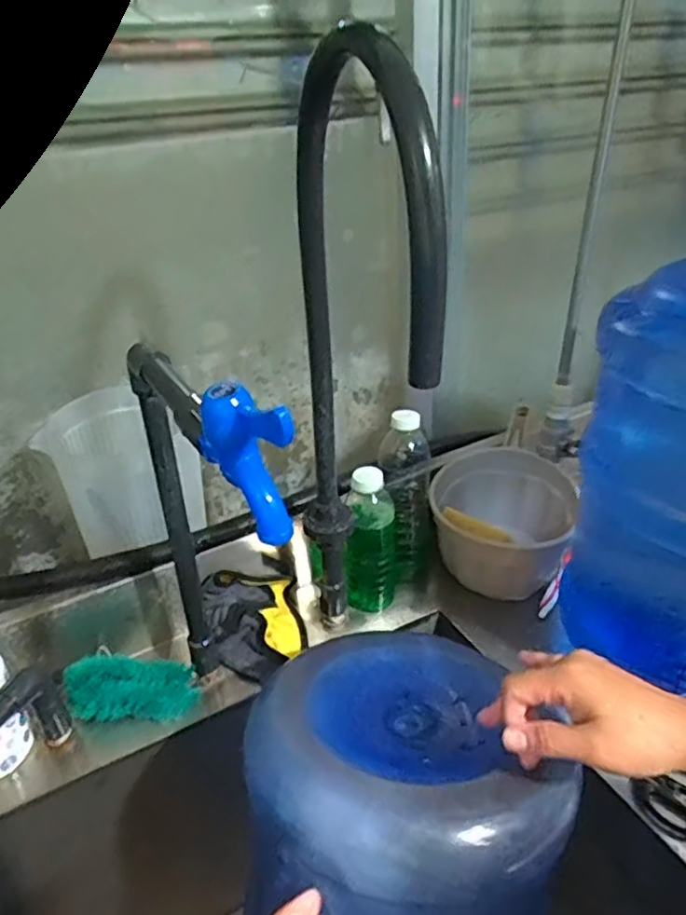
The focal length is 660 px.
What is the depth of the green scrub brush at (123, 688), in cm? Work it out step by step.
Edges: (61, 688), (198, 688)
Real size across the line of sight ≈ 13.4 cm
Apparent size = 198 − 61 = 137 px
Depth = focal length × real size ÷ apparent size = 660 × 13.4 ÷ 137 = 64.6 cm
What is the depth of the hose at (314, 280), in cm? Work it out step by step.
Edges: (308, 69), (333, 476)
Real size across the line of sight ≈ 30.0 cm
Apparent size = √((333 − 308)² + (476 − 69)²) = 408 px
Depth = focal length × real size ÷ apparent size = 660 × 30.0 ÷ 408 = 48.5 cm
